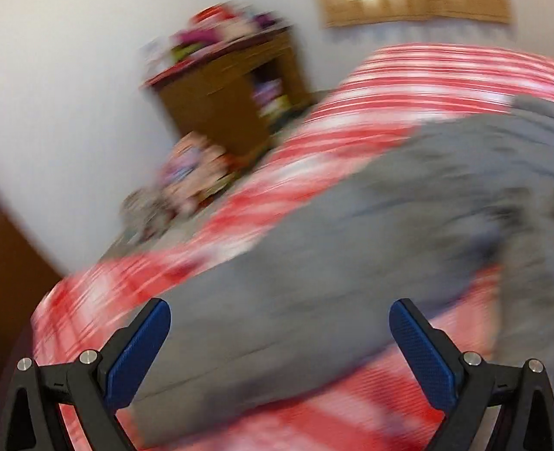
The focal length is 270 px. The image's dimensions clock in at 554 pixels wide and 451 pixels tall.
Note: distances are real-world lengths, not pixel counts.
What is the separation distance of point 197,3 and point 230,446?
96.89 inches

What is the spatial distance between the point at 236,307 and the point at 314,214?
0.111 meters

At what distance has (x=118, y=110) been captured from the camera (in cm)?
133.4

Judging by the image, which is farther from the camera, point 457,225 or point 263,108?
point 263,108

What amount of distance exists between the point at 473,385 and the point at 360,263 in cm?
14.9

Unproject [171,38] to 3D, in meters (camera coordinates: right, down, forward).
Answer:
(-0.734, -1.286, 1.402)

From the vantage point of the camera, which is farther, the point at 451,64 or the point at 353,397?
the point at 451,64

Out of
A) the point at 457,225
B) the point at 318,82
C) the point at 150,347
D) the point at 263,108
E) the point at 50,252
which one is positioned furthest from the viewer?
the point at 318,82

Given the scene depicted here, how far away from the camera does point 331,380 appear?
156 mm

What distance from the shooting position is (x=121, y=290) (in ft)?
0.964

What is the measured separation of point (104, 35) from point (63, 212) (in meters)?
1.122

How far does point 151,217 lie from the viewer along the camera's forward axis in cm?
147.8

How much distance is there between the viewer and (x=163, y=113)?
159.3cm

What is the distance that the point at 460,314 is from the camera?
156mm

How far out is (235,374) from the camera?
6.10 inches

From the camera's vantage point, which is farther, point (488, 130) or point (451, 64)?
point (451, 64)

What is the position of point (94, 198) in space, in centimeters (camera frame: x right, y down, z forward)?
(-111.1, -16.1, 133.9)

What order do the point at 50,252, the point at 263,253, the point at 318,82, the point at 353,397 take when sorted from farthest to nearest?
the point at 318,82
the point at 50,252
the point at 263,253
the point at 353,397

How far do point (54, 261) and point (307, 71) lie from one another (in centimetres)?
238.4

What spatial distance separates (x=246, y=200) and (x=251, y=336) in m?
0.217

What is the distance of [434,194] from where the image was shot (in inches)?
8.24

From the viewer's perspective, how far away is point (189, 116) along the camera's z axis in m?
1.513

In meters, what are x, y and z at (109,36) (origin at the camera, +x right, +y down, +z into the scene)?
(-1.058, -1.184, 1.103)
